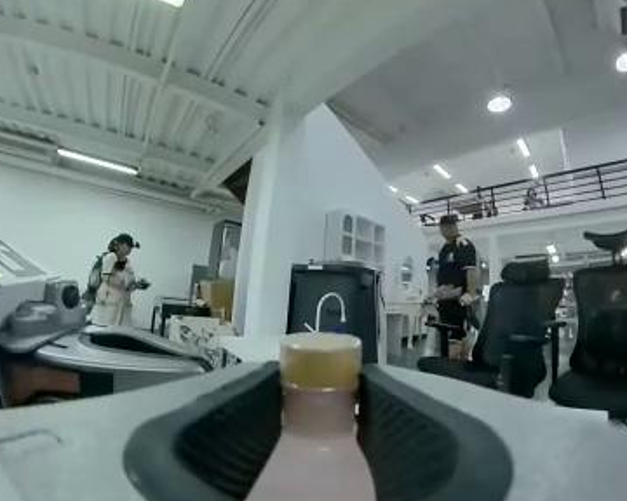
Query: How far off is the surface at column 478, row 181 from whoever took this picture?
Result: 24 feet
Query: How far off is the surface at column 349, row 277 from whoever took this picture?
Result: 6 feet
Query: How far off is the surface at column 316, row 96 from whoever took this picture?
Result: 6 feet
